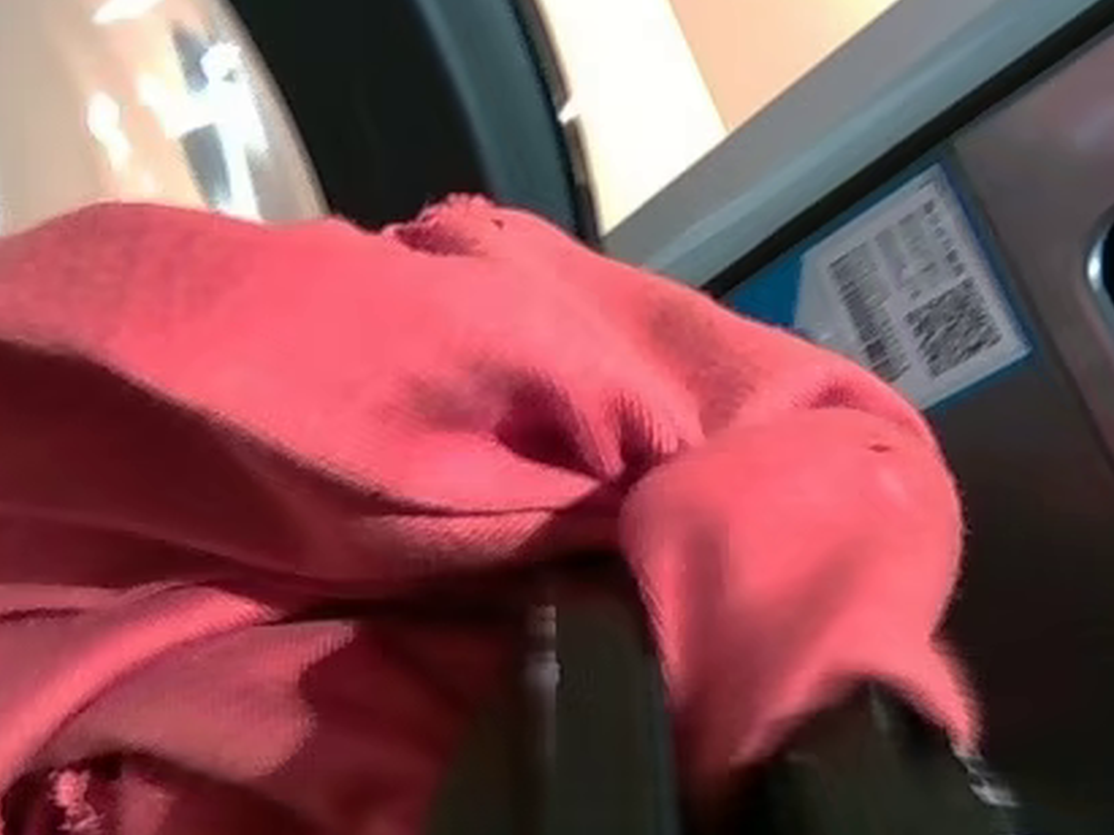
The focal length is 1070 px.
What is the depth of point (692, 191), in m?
0.28
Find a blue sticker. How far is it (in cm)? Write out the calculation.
Position in the image: (898, 288)
Endpoints: (842, 223), (956, 395)
Span in pixels = √((956 - 842)² + (395 - 223)²) = 206 px
Physical span ≈ 5.3 cm
Depth = focal length × physical span / span in pixels = 1070 × 5.3 / 206 = 27.5 cm
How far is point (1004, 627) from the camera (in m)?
0.24
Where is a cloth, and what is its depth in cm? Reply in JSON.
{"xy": [364, 424], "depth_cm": 10.6}
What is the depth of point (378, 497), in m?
0.10
